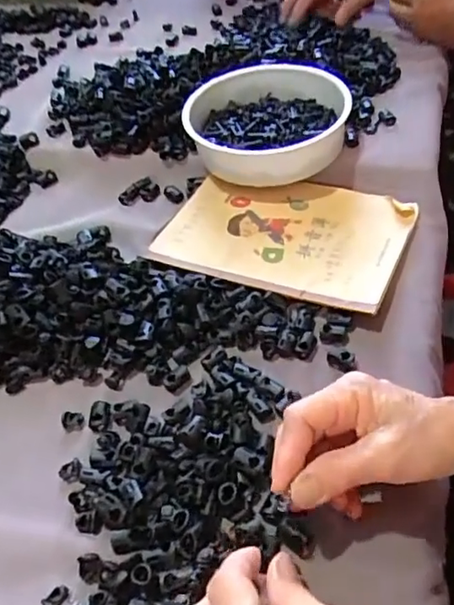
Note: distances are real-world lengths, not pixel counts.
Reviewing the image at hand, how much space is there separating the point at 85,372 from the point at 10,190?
26.5 centimetres

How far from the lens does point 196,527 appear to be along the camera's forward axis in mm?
321

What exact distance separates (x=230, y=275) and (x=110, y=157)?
0.224 metres

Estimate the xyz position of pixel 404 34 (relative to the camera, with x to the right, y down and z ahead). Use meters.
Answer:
(0.234, -0.352, 0.701)

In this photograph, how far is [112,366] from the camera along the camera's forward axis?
42.9 cm

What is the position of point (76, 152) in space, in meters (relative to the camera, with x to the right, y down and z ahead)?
(-0.158, -0.161, 0.615)

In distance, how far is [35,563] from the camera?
0.341m

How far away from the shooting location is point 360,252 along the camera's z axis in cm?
45.6

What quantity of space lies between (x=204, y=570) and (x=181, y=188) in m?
0.366

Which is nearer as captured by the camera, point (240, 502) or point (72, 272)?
point (240, 502)

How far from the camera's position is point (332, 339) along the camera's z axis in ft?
1.352

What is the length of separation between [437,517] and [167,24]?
29.45 inches

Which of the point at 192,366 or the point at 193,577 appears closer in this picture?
the point at 193,577

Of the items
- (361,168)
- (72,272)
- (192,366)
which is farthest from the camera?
(361,168)

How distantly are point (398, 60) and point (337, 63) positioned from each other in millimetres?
86

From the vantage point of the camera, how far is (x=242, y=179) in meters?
0.528

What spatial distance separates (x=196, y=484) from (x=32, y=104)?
0.536 m

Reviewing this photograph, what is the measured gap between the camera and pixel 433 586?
0.301 meters

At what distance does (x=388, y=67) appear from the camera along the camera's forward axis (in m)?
0.643

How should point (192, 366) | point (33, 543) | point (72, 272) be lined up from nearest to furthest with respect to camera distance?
point (33, 543) → point (192, 366) → point (72, 272)

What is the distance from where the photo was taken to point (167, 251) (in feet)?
1.618

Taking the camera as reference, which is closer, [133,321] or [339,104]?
[133,321]

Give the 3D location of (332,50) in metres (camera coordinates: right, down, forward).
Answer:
(0.129, -0.304, 0.653)
